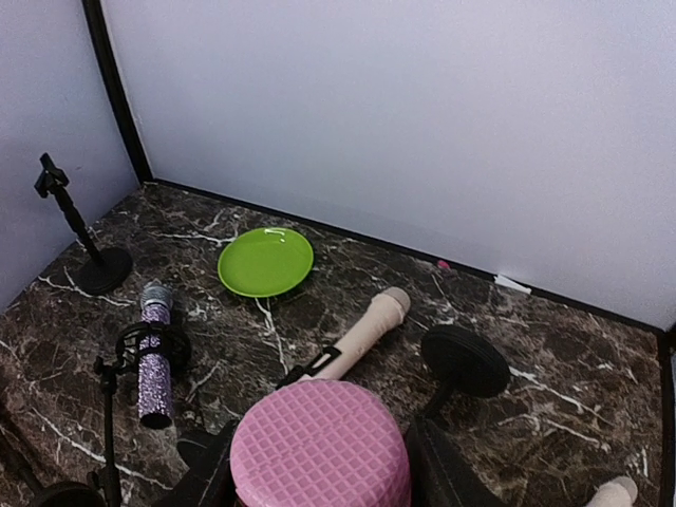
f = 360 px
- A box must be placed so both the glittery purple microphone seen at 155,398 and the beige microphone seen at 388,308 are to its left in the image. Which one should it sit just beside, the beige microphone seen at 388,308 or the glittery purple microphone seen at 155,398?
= the beige microphone
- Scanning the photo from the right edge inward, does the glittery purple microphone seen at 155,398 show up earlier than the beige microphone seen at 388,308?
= no
